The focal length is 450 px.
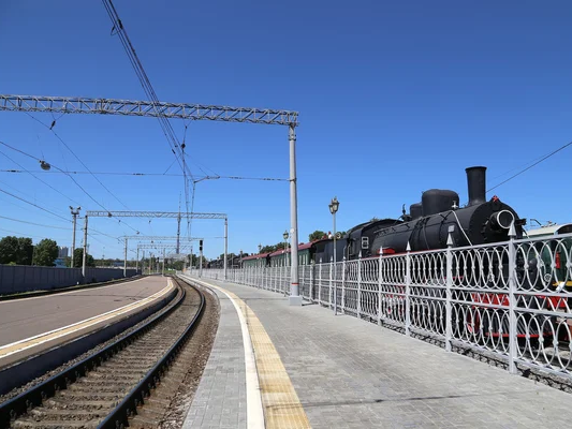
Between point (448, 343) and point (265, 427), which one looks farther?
point (448, 343)

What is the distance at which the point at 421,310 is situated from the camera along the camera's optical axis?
9.01m

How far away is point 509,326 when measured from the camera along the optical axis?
5.93 meters

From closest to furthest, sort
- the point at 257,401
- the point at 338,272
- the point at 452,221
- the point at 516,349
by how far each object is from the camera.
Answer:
1. the point at 257,401
2. the point at 516,349
3. the point at 452,221
4. the point at 338,272

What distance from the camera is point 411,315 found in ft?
30.7

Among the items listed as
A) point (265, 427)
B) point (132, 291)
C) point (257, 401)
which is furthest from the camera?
point (132, 291)

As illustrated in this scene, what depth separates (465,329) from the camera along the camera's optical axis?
712 cm

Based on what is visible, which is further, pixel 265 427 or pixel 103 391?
pixel 103 391

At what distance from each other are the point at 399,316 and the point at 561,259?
223 inches

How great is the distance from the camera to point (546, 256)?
11648mm

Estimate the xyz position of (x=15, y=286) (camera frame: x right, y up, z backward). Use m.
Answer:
(-15.00, -4.03, -25.32)

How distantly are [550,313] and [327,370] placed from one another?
2.96 metres

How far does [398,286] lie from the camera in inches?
378

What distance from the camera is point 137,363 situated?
843 centimetres

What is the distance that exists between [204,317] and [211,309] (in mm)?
3210

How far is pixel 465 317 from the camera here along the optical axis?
278 inches

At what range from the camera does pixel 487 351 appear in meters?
6.50

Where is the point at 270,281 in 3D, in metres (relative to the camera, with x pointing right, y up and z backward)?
(-0.95, -4.30, -28.74)

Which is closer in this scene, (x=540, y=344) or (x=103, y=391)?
(x=540, y=344)

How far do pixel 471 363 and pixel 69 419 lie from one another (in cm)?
542

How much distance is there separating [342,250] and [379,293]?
6.92 m

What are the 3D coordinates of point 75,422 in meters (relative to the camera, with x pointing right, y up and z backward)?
(-2.30, -2.28, -4.98)

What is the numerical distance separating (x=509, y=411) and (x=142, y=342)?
8684 millimetres
